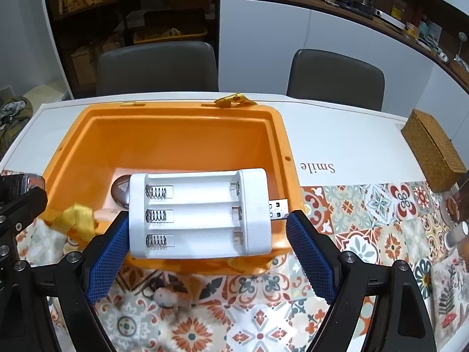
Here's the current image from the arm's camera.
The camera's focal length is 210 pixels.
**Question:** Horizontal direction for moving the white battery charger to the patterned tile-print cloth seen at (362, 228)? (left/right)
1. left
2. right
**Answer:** 2. right

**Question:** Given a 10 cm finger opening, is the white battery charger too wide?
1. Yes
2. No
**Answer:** 2. No

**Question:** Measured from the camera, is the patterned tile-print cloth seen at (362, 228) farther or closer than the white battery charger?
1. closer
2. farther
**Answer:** 2. farther

